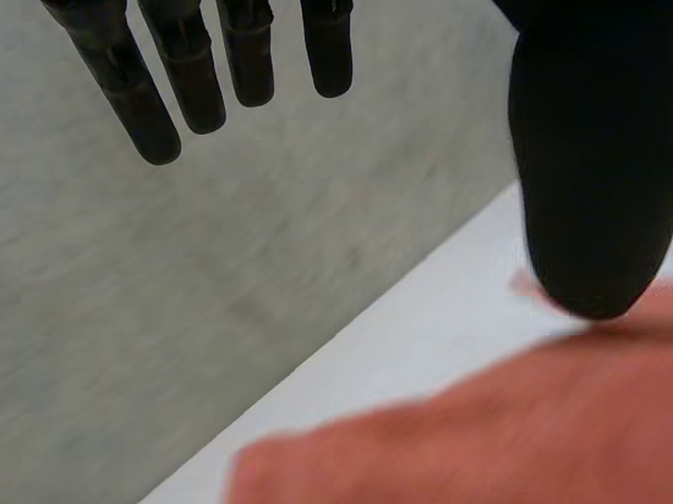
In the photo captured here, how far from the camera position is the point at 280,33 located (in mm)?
691

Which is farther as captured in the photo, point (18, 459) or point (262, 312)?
point (262, 312)

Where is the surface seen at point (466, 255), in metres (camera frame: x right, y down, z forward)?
(0.181, 0.004, 0.670)

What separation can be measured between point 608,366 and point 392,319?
32.0 cm

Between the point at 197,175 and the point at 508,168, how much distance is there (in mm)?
571

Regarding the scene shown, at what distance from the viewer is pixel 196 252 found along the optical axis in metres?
0.602

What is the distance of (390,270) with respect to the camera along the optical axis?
2.426ft

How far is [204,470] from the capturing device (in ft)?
1.693

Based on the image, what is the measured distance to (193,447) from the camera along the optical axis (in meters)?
0.577

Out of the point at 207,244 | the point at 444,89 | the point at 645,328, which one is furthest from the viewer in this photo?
the point at 444,89

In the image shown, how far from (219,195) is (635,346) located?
0.488m

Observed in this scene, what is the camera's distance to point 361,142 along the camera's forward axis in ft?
2.421

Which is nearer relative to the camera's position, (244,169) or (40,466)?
(40,466)

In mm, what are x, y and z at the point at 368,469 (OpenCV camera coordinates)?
(22, 145, 323)

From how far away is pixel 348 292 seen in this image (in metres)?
0.700

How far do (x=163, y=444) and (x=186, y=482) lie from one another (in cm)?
6.5

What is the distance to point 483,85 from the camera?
0.880 metres
